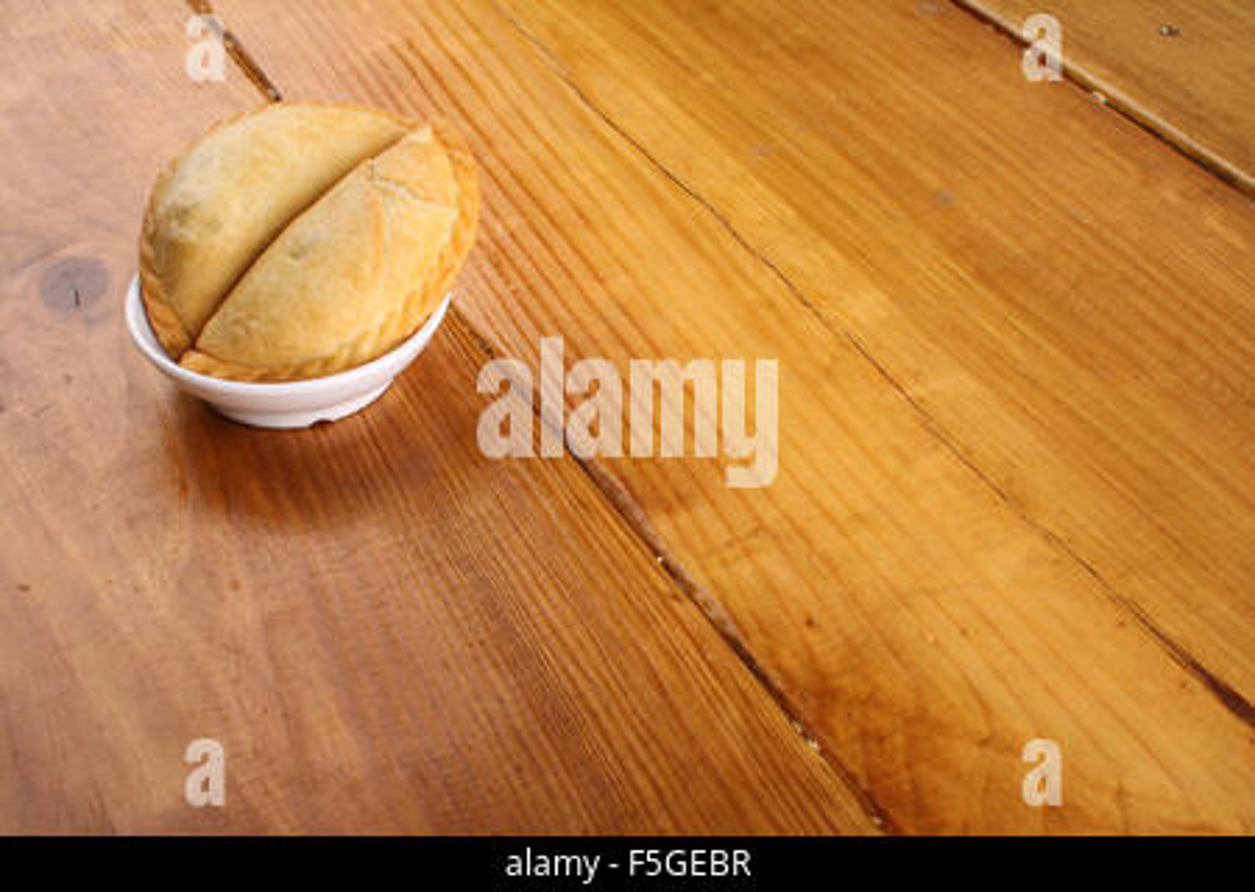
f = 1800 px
From where the picture was taken, the point at x=419, y=609 is about 0.582 m away.
The z-distance from the camera to the curry puff pastry @ x=305, y=241 is 0.584 m.
The camera sees the point at x=561, y=160 at a depth of 0.729 m.
Looking through the camera, the point at x=168, y=51 is about 0.769 m away.
Measured in 3D, the distance from the curry puff pastry @ x=305, y=241 to the point at x=168, y=51 is 0.230 m.
The camera sees the point at x=394, y=628 at a depth of 0.577 m.
